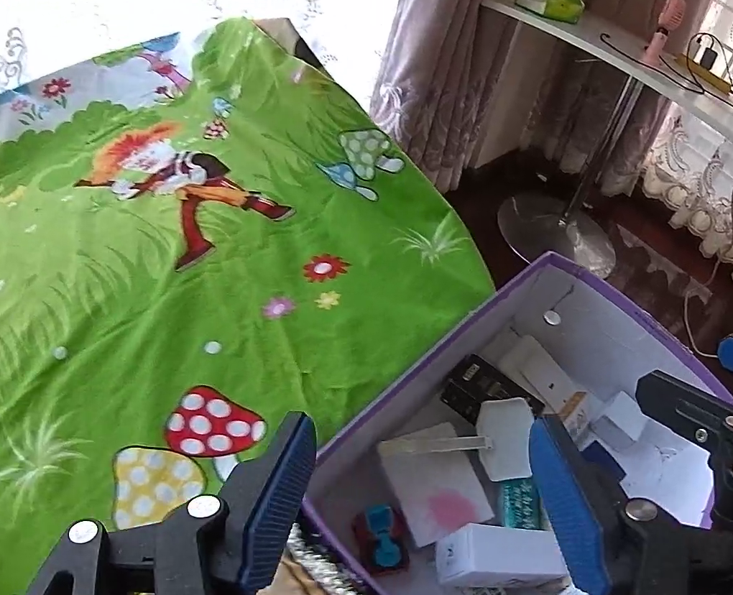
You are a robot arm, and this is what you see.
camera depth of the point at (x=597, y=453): 14 inches
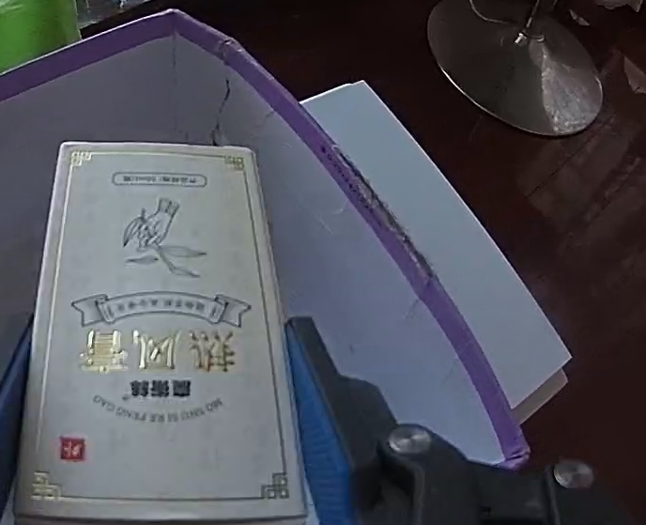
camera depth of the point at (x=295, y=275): 12 inches
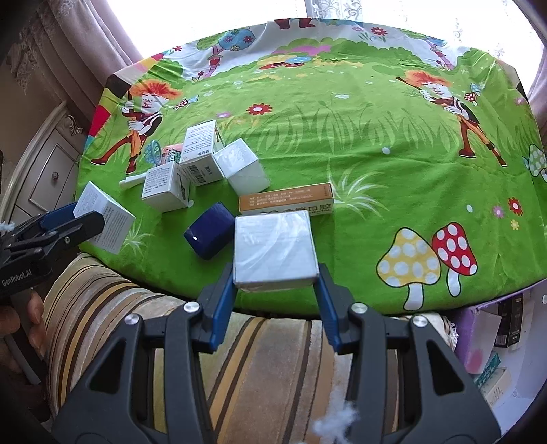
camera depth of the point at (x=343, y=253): 7 inches
